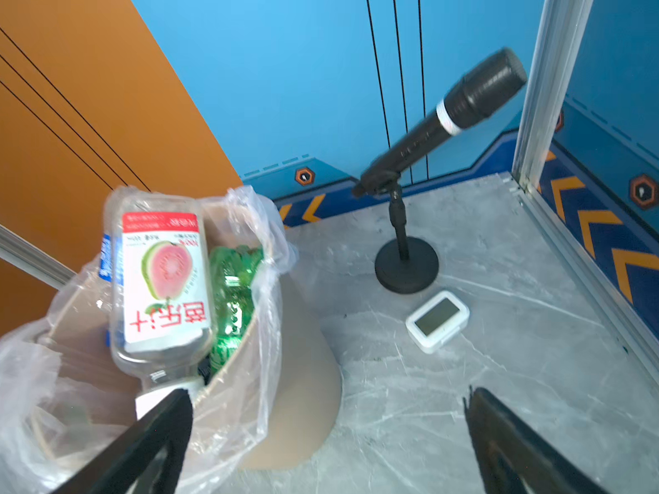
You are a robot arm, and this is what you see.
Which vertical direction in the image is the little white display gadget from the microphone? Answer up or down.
down
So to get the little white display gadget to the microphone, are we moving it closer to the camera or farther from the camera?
closer
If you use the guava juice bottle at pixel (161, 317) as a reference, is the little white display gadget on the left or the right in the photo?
right
